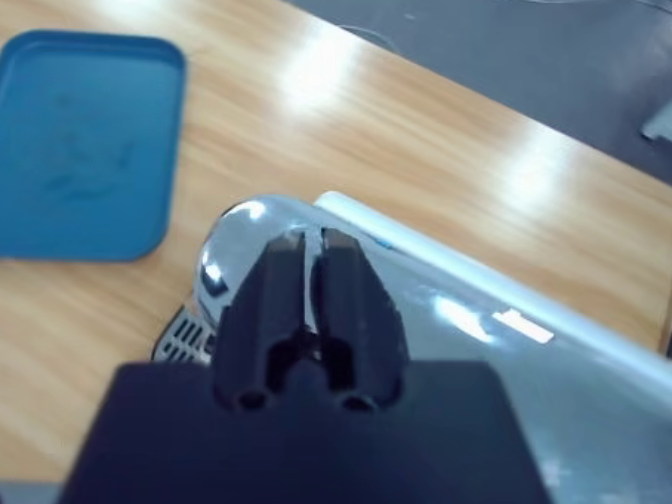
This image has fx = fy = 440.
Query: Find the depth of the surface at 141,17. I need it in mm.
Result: 444 mm.
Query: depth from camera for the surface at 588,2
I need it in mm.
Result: Maybe 1866 mm.
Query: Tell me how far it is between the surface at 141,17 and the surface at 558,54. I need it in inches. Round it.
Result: The distance is about 66 in.
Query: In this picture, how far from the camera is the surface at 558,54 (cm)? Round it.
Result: It's about 169 cm away.
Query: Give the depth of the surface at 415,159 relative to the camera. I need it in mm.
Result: That's 424 mm.
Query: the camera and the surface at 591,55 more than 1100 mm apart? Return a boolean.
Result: true
